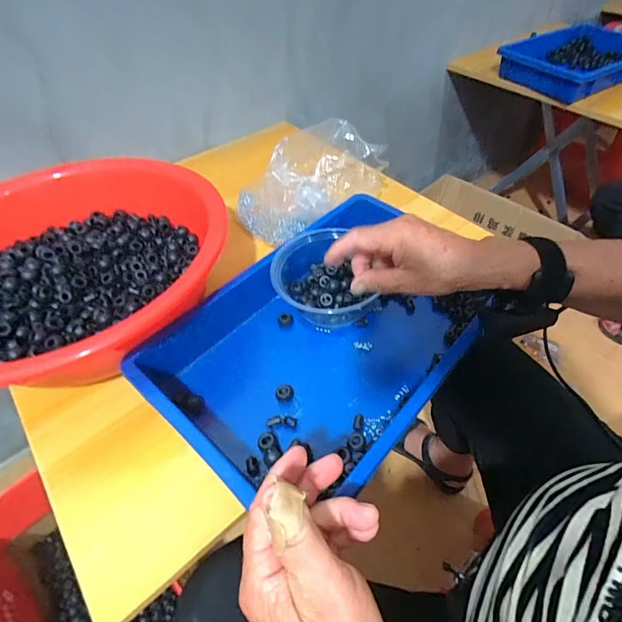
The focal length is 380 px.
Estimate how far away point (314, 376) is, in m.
0.386
